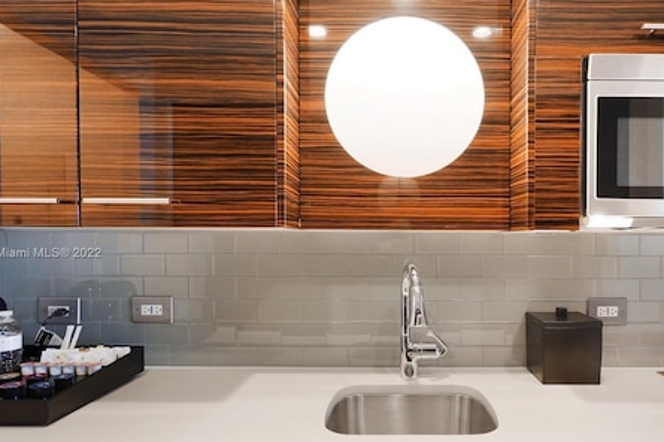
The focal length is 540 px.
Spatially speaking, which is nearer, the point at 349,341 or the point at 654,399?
the point at 654,399

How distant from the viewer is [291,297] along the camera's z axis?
1768mm

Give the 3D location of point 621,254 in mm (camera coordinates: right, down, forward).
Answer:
(937, 107, 1659)

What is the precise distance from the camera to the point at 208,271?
1795 millimetres

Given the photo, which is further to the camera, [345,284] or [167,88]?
[345,284]

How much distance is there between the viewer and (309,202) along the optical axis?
5.35 feet

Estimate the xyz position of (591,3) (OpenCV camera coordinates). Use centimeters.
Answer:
(66, -55, 134)

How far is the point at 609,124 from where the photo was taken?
1233 mm

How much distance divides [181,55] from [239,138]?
0.83ft

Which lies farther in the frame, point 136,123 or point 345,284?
point 345,284

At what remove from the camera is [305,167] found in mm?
1640

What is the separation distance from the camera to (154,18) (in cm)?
145

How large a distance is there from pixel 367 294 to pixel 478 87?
73 cm

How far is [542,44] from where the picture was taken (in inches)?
53.1

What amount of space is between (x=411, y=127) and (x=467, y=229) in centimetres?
36

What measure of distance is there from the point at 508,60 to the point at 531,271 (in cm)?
65

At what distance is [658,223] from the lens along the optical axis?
122cm

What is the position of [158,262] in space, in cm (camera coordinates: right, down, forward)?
(-55, 14, 181)

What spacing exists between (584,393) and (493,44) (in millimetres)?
1034

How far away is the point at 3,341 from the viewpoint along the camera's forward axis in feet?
5.28

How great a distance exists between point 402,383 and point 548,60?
38.7 inches
